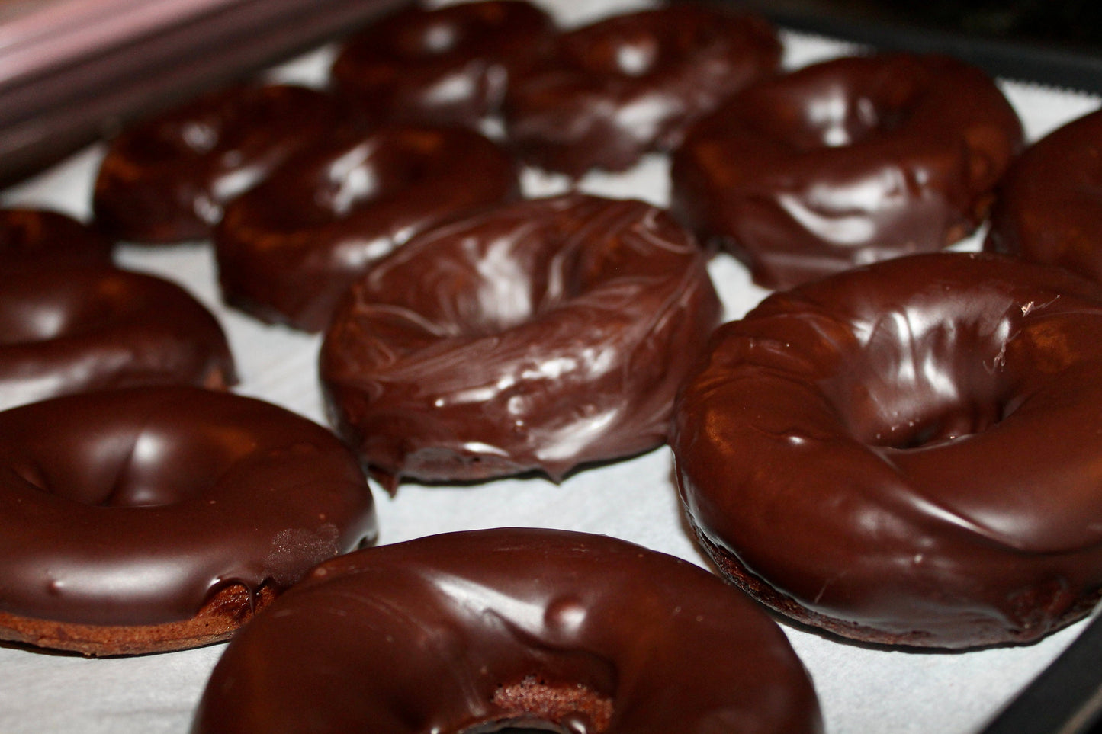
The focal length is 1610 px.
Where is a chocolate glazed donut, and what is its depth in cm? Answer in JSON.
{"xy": [519, 343], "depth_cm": 29.3}
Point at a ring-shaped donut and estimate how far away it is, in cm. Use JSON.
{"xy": [509, 644], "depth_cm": 24.8}
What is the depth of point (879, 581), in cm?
24.1
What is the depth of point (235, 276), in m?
0.360
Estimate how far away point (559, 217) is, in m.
0.329
